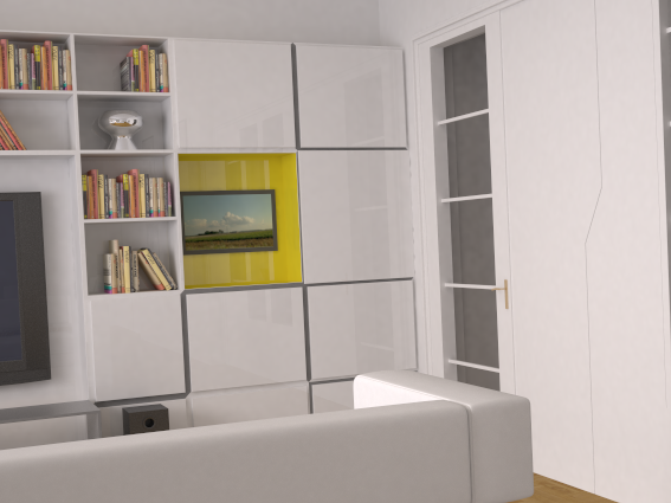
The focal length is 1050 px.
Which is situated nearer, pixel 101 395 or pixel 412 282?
pixel 101 395

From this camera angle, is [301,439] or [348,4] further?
[348,4]

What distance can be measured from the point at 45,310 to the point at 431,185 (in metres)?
2.36

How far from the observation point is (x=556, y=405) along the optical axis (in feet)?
17.1

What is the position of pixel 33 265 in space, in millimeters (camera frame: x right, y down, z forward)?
(-1696, 82, 6124)

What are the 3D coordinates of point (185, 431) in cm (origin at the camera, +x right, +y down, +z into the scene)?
(-34, 41, 242)

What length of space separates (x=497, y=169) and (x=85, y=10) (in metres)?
2.65

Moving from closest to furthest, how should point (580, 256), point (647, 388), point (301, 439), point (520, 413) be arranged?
point (301, 439) → point (520, 413) → point (647, 388) → point (580, 256)

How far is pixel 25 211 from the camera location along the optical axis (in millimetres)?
6113

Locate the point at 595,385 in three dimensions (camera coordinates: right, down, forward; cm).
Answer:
(123, 63, 487)

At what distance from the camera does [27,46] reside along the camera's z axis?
6202mm

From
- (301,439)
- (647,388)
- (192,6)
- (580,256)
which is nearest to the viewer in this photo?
(301,439)

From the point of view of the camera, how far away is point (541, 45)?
519 cm

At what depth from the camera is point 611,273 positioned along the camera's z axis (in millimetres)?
4720

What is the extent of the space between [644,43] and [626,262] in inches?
37.8

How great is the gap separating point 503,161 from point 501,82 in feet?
1.39

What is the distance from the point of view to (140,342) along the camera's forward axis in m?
6.11

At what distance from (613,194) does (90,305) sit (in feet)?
9.87

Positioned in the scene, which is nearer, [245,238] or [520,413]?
[520,413]

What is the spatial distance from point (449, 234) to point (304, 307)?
0.99 m

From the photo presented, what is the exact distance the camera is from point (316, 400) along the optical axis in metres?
6.49

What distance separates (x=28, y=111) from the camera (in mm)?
6200

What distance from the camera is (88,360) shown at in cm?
603
